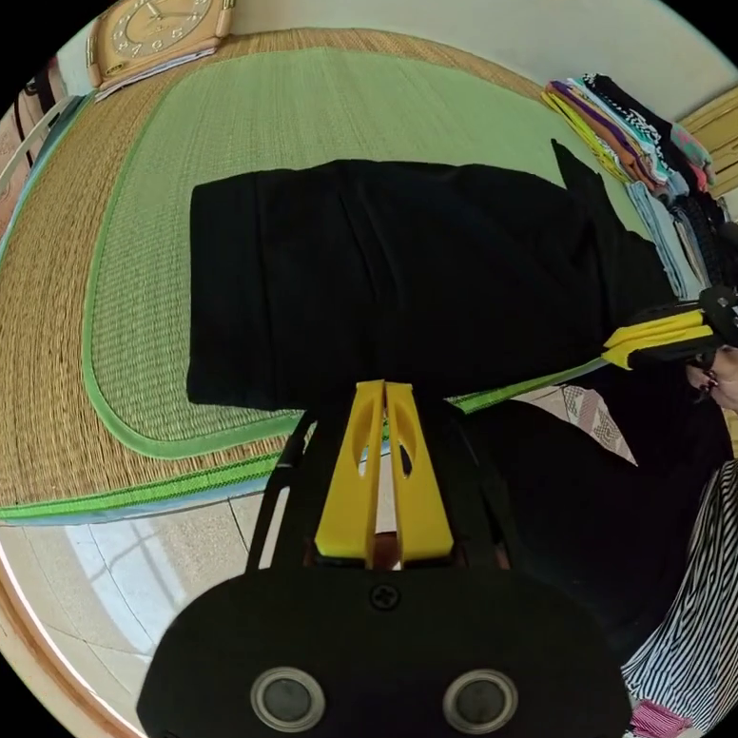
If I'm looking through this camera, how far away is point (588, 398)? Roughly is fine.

About 1.15 m

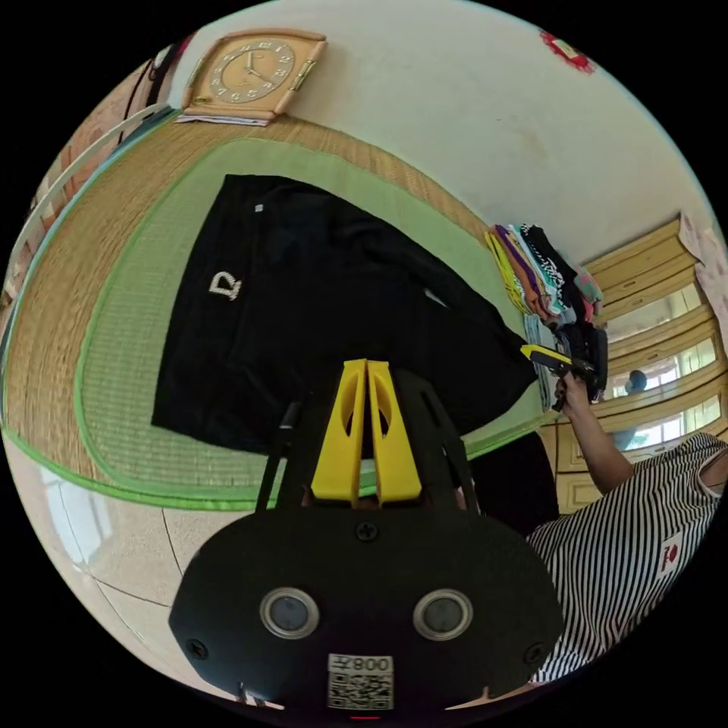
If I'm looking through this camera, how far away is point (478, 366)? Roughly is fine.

About 0.53 m

